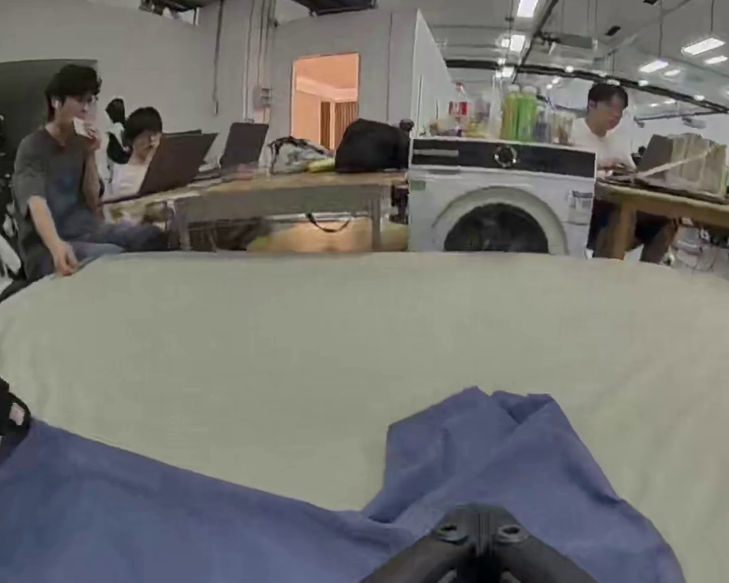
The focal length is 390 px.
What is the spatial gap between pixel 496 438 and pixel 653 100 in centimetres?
864.9

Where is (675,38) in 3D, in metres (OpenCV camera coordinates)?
(5.539, -5.396, 4.972)

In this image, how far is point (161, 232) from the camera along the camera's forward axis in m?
1.514

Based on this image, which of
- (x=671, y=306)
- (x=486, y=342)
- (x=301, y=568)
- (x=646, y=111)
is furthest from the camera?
(x=646, y=111)

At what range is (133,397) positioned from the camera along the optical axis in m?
0.406

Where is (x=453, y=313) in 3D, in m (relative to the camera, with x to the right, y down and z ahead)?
(0.130, 0.031, 0.561)

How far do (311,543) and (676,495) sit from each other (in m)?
0.273

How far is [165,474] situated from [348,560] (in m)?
0.174

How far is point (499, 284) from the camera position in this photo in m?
0.679

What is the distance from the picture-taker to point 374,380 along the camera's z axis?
16.00 inches

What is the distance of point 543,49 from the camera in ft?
21.384

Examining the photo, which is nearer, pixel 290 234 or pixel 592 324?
pixel 592 324

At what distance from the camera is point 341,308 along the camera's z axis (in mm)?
610

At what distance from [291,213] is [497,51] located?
770.7 cm

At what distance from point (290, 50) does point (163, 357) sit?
256.77 inches

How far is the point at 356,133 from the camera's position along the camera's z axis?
1.161m

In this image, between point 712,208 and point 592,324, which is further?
point 712,208

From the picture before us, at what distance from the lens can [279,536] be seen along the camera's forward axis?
0.228m

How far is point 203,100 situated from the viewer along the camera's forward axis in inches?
212.13

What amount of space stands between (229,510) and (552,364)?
1.182 feet

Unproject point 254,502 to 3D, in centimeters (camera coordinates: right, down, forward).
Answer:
(-8.9, 14.7, 25.6)

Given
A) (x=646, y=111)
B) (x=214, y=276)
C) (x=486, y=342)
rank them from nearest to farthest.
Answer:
(x=486, y=342), (x=214, y=276), (x=646, y=111)

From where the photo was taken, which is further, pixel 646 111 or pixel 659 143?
pixel 646 111
